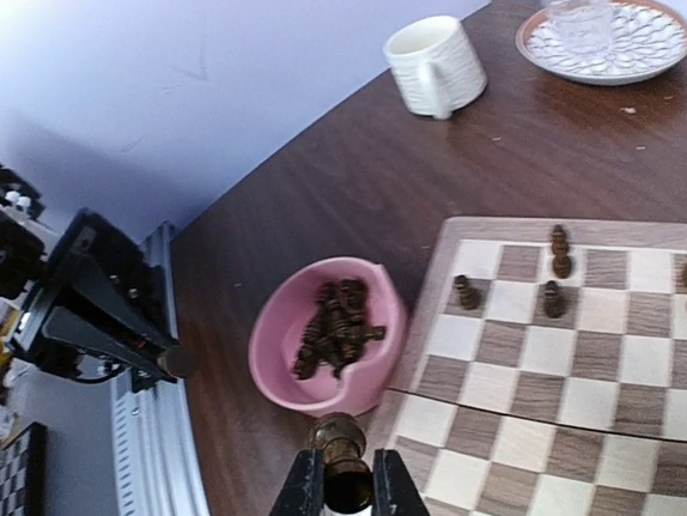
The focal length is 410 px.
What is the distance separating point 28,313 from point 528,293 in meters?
0.307

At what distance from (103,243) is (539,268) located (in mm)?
283

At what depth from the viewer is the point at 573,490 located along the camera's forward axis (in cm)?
16.4

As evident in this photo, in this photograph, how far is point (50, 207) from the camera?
543 mm

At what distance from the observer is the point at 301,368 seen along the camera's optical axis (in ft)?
0.988

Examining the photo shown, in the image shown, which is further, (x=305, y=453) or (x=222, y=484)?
(x=222, y=484)

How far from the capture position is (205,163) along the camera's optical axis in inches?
24.26

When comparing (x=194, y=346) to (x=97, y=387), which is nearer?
(x=194, y=346)

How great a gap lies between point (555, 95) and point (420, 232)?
0.217 meters

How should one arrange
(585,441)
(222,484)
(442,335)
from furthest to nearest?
(222,484) → (442,335) → (585,441)

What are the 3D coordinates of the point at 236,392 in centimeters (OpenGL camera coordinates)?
(-9.9, -12.4, -35.4)

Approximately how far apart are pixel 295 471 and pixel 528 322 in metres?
0.198

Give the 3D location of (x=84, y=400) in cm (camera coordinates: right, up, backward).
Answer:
(-36.8, -20.4, -47.3)

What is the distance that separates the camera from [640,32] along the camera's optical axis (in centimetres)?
33.6

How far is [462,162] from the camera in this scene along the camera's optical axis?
0.379 m

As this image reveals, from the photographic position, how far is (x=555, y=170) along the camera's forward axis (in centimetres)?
31.6

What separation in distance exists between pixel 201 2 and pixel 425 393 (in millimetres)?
559

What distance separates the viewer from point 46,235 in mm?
224

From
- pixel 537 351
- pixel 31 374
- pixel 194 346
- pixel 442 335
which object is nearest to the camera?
pixel 537 351

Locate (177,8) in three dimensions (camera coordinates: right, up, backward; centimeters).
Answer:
(-23.2, 34.8, -46.3)

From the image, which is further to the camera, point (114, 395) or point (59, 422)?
point (59, 422)

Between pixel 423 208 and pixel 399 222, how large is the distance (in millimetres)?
26

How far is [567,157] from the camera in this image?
0.317m
